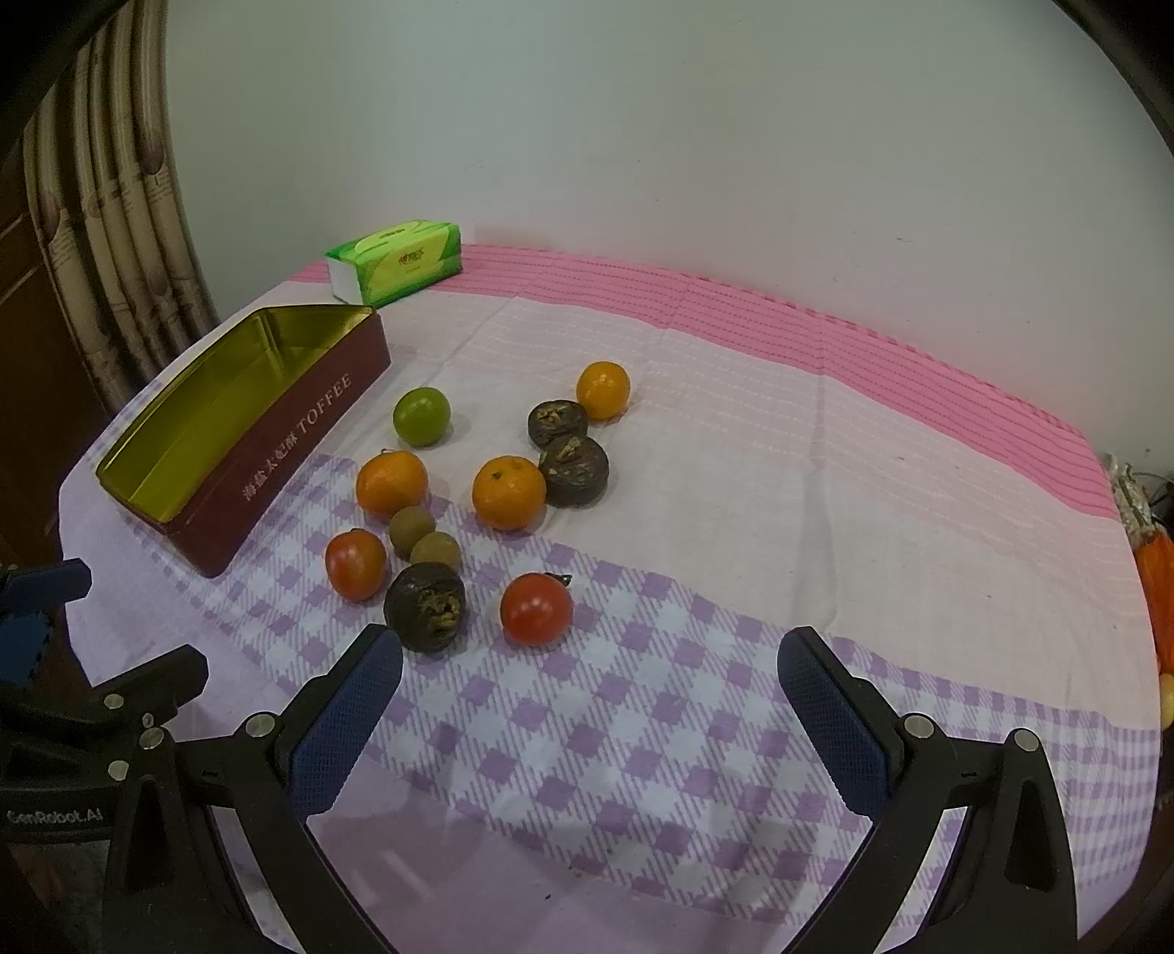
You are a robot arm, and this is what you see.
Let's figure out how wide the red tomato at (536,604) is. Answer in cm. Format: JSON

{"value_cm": 3.1}

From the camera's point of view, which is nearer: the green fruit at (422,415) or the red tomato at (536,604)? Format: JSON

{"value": "red tomato"}

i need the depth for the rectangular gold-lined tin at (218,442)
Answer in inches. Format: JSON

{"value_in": 10.9}

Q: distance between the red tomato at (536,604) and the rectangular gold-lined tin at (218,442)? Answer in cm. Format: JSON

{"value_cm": 30.9}

